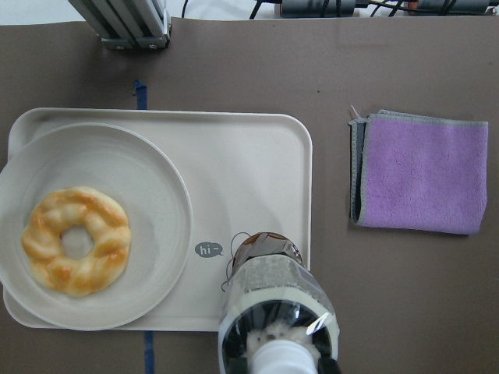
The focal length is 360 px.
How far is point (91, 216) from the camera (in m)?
0.340
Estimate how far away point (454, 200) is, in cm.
36.5
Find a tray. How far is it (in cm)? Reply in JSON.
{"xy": [242, 171], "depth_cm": 37.6}
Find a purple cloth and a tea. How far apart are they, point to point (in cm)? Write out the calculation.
Purple cloth: pixel (418, 171), depth: about 36.9 cm
Tea: pixel (275, 308), depth: about 18.3 cm
Gap in the image plane: about 17.7 cm
Depth gap = 36.9 - 18.3 = 18.6 cm
Straight-line distance = sqrt(gap in the image plane^2 + depth gap^2) = sqrt(17.7^2 + 18.6^2) = 25.7 cm
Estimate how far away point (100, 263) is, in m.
0.342
